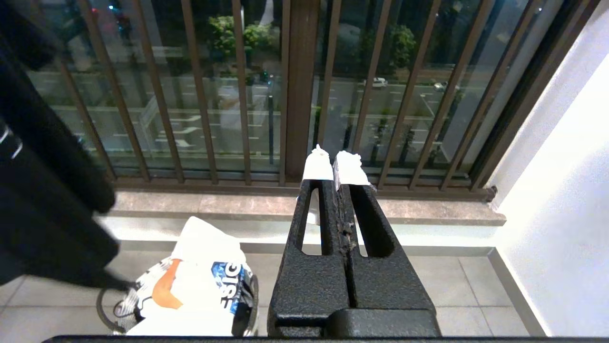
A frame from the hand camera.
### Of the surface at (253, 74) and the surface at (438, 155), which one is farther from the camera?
the surface at (438, 155)

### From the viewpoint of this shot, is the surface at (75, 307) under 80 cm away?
nope

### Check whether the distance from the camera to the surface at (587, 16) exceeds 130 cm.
nope

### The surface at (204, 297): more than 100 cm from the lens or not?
nope

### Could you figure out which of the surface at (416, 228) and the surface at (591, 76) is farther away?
the surface at (416, 228)

